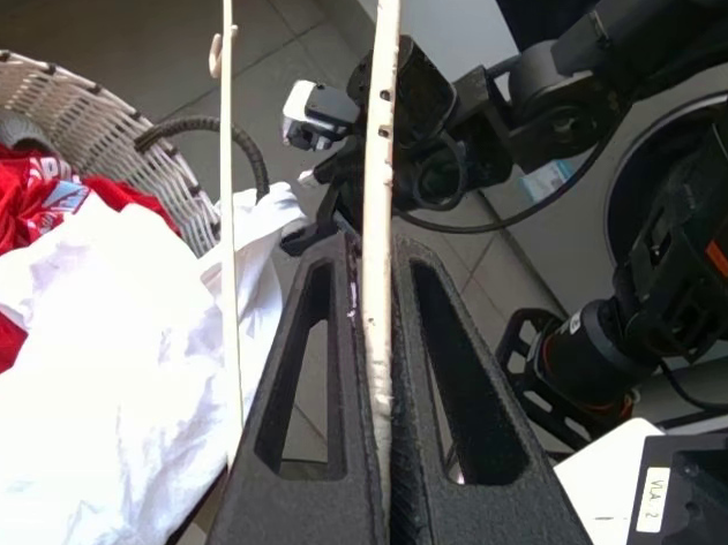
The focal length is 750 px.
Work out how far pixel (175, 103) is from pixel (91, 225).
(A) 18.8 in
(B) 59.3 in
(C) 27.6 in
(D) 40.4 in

(C) 27.6 in

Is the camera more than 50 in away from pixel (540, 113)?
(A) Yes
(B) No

(B) No

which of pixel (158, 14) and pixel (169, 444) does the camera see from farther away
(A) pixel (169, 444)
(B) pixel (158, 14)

(B) pixel (158, 14)

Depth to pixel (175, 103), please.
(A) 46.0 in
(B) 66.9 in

(A) 46.0 in

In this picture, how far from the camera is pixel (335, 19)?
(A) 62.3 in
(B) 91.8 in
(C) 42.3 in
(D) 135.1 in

(A) 62.3 in

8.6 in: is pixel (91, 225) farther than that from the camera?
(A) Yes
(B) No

(A) Yes

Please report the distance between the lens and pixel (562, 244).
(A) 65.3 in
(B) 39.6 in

(A) 65.3 in

